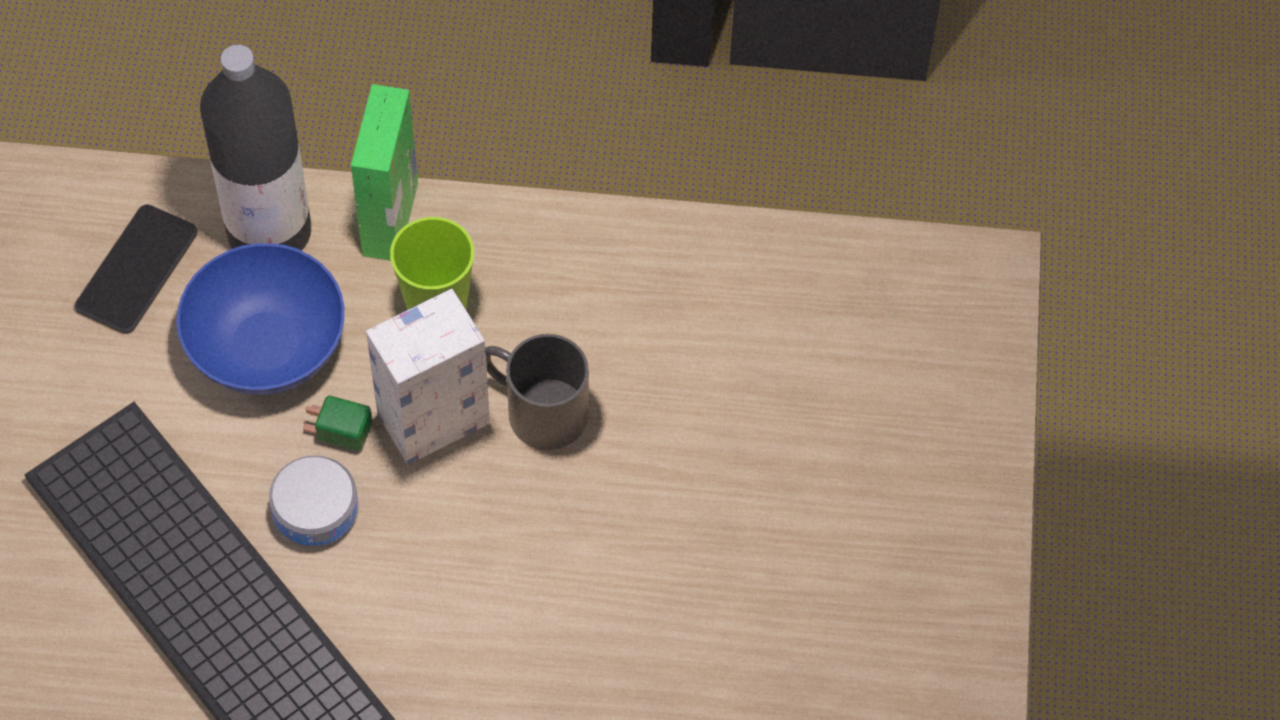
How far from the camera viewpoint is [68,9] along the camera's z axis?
416.7 cm

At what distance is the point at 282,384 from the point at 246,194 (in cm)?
19.0

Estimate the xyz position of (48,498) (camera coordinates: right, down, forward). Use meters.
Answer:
(-0.576, 0.135, 2.812)

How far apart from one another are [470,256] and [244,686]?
475 millimetres

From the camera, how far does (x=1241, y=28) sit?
4.18 meters

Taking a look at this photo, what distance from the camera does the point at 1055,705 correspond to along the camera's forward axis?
3.68 meters

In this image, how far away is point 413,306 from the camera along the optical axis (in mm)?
2872

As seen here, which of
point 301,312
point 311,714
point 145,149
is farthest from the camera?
point 145,149

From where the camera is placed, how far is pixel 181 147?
13.314ft

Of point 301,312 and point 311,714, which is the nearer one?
point 311,714

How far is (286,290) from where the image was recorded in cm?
292.8

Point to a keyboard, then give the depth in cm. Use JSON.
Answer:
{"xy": [196, 579], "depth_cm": 277.4}

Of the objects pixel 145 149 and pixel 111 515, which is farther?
pixel 145 149

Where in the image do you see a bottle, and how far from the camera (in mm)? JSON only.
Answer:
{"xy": [255, 154], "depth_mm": 2773}

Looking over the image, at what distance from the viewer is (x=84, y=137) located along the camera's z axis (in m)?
4.06

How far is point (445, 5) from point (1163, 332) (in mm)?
1130

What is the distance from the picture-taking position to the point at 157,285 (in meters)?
2.93

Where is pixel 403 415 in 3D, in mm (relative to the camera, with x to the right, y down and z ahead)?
(-226, 53, 2759)

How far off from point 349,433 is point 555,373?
0.21m
